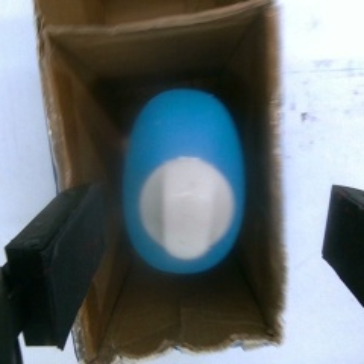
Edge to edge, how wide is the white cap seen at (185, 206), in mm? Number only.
38
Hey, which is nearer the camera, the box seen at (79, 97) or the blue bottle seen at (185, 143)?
blue bottle
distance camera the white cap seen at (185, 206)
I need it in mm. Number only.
131
